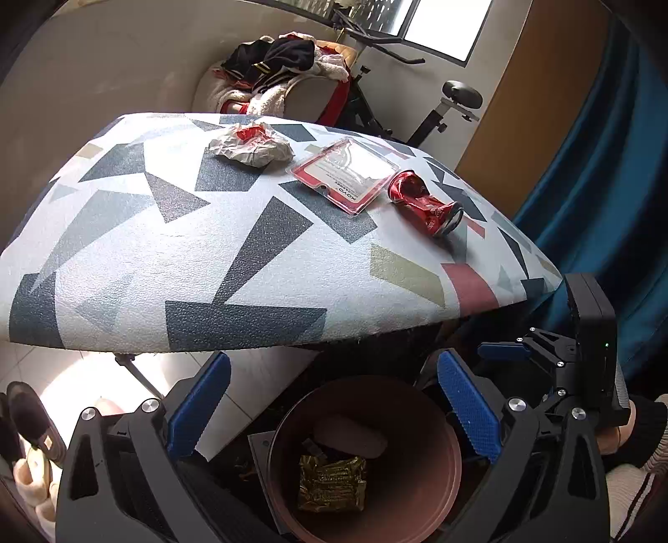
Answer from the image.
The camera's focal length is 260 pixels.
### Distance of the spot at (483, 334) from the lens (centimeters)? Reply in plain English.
From where the picture was taken, the spot at (483, 334) is about 65.3 cm away.

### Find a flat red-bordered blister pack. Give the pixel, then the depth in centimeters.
(343, 175), 32.9 cm

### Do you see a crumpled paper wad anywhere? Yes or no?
yes

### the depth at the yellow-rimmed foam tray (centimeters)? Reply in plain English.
I don't see any yellow-rimmed foam tray in this image.

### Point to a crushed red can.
(425, 204)

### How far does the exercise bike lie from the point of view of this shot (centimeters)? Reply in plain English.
The estimated depth of the exercise bike from the camera is 93.7 cm.

